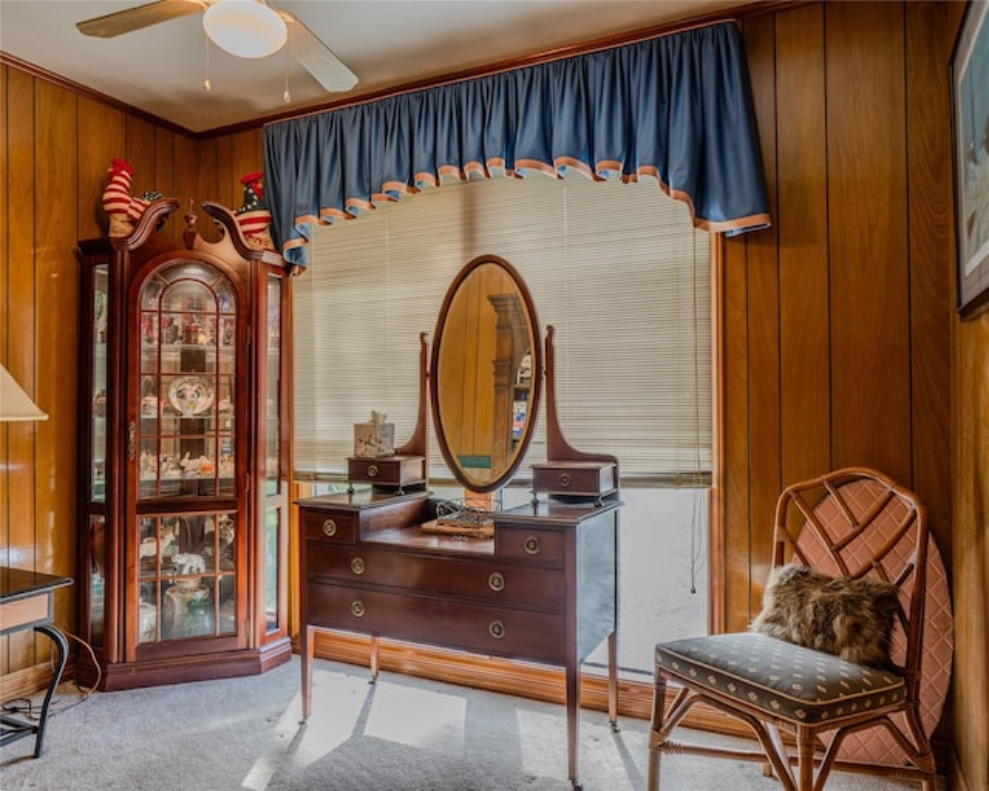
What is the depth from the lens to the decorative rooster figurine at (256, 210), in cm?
326.6
